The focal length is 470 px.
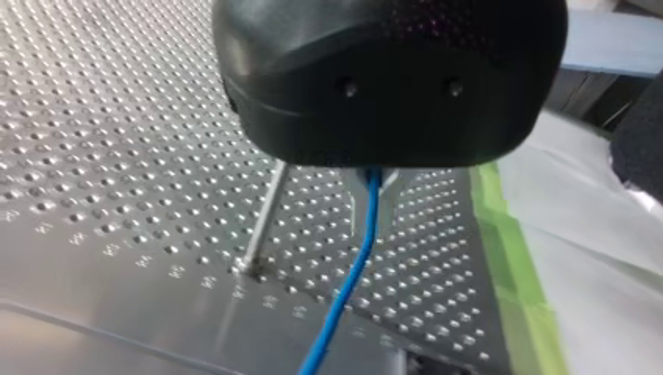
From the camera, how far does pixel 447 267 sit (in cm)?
39.1

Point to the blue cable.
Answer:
(344, 288)

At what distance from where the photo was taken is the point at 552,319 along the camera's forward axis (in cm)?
38.8

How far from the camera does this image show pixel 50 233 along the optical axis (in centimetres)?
28.1

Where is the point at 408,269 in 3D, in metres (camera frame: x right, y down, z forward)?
(0.056, 0.053, 0.371)

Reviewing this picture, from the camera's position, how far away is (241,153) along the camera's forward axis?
1.350ft

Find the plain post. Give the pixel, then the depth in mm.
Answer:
(266, 213), 286 mm

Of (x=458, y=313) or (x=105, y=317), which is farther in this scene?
(x=458, y=313)

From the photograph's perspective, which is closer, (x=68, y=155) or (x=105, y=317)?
(x=105, y=317)

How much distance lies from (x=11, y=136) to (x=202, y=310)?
0.188 metres

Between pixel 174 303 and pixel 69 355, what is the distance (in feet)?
0.191

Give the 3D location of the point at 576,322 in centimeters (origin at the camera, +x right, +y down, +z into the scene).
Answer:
(19.9, 10.0, 39.7)

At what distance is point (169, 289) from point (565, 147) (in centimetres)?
67.2

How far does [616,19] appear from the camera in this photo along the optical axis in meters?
1.076

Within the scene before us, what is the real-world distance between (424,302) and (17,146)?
0.996 feet

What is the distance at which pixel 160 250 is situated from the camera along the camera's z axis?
0.300 m

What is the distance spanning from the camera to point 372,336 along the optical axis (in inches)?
12.12

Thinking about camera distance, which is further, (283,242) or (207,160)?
(207,160)

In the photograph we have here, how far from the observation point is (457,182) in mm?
510
